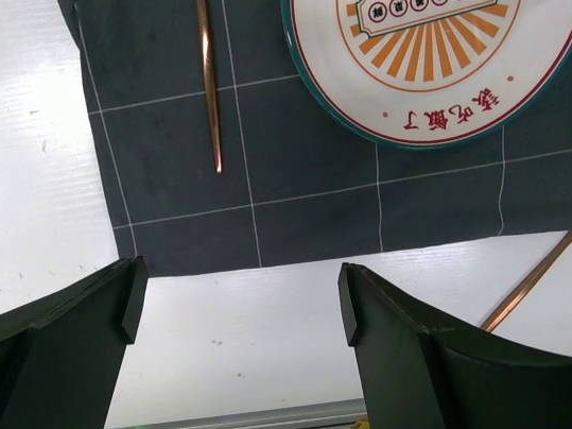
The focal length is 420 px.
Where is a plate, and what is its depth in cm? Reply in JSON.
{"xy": [420, 55], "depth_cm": 28.6}
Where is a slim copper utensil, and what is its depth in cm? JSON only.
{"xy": [204, 20], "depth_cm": 27.8}
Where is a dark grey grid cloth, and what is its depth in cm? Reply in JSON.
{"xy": [307, 190], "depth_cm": 32.0}
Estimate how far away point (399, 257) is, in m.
0.344
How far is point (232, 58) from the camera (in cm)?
28.7
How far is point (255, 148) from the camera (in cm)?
30.9
